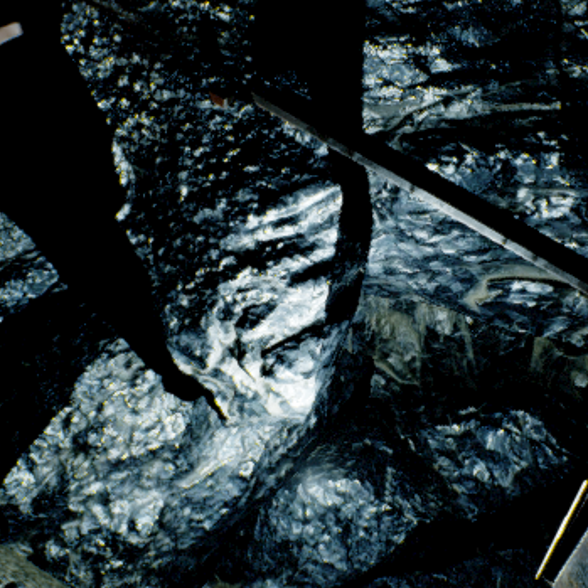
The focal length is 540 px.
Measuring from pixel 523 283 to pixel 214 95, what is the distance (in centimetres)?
465

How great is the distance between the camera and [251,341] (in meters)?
6.06

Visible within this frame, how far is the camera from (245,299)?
5.65m

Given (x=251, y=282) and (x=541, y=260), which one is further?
(x=251, y=282)

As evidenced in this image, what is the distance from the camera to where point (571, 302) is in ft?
21.9

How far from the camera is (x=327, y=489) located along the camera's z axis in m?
9.31

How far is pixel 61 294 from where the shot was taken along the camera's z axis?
805 cm

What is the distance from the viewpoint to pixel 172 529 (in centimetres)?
858

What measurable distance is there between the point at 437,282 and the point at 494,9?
3.68m

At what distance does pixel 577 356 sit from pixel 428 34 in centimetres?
613

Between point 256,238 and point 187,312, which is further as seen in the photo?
point 187,312

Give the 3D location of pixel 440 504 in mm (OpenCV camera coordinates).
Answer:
(2570, 3646, 9226)

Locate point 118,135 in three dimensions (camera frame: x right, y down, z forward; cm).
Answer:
(-133, -124, 438)

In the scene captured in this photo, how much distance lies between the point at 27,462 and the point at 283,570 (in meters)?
4.42

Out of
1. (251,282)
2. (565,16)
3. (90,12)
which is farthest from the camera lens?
(251,282)

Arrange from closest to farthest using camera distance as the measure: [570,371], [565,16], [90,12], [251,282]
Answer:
[90,12] → [565,16] → [251,282] → [570,371]

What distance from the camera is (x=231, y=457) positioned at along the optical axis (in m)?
8.99

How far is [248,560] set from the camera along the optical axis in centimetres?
935

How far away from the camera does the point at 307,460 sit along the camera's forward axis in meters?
9.96

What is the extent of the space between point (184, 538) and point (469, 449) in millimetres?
5023

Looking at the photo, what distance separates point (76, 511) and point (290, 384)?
3504 mm

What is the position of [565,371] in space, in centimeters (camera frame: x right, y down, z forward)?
(469, 134, 880)

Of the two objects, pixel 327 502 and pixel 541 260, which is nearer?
pixel 541 260
